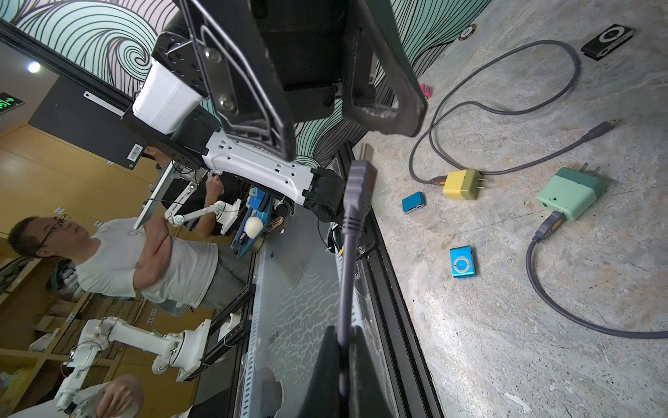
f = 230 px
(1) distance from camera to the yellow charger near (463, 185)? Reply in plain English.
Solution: The distance between the lens and the yellow charger near (463, 185) is 362 mm.
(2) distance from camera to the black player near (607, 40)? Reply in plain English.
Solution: The distance between the lens and the black player near (607, 40) is 317 mm.
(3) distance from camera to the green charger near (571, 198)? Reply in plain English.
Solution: The distance between the lens and the green charger near (571, 198) is 260 mm.
